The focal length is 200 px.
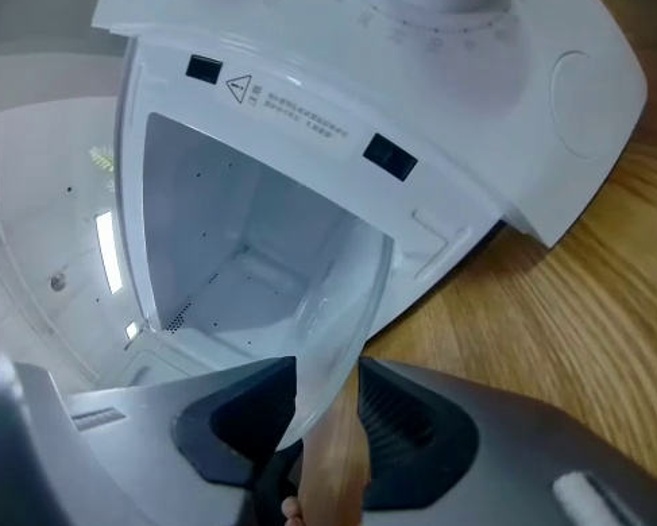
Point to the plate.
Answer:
(336, 323)

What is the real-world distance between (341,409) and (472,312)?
0.141m

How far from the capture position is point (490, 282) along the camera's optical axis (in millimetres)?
93

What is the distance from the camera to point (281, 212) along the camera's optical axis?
0.385 metres

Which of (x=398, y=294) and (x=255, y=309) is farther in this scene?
(x=255, y=309)

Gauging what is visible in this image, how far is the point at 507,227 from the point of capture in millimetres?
94

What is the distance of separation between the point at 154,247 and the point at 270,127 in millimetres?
164

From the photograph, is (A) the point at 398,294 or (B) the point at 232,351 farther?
(B) the point at 232,351

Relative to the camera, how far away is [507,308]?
0.077m

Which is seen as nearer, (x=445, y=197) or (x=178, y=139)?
(x=445, y=197)

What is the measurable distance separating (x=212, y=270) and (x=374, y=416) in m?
0.346

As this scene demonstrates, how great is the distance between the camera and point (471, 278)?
10.7cm

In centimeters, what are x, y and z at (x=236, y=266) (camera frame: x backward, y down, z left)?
(-39.8, 0.7, 18.9)

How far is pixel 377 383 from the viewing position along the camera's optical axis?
8.9 centimetres

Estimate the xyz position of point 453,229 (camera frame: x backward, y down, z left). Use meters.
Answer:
(-0.093, -0.017, -0.063)

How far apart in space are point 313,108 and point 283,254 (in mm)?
383

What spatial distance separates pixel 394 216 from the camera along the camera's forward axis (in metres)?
0.097

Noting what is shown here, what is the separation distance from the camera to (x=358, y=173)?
3.47 inches
